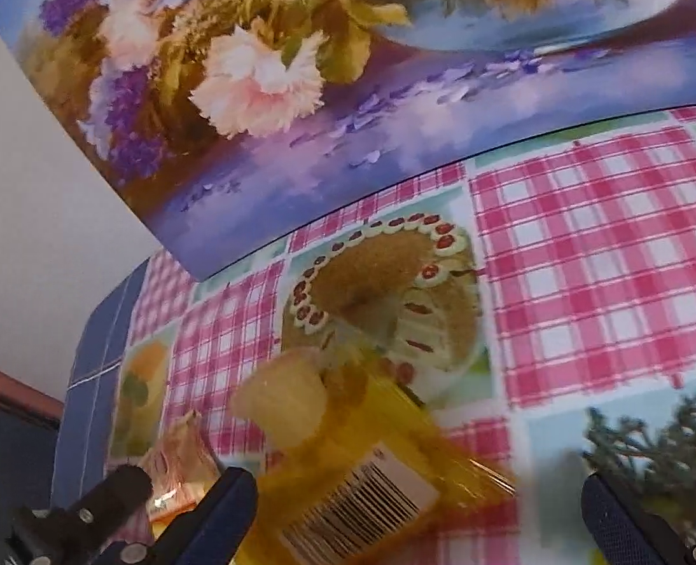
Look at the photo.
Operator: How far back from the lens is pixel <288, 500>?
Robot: 10.3 centimeters
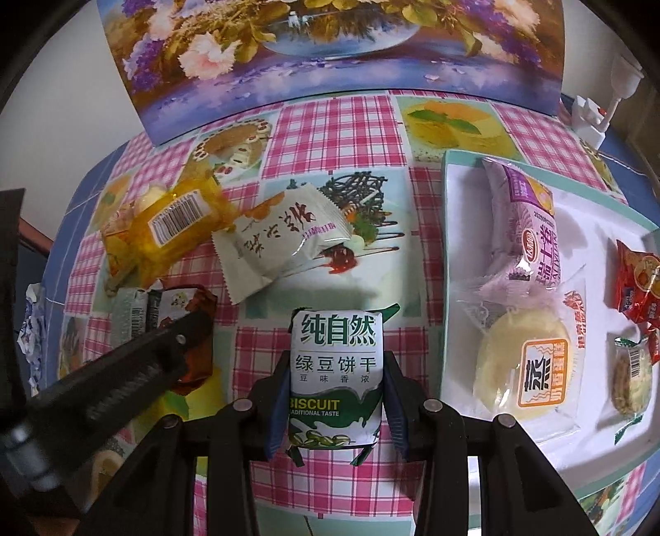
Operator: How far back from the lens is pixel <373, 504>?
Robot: 11.0 centimeters
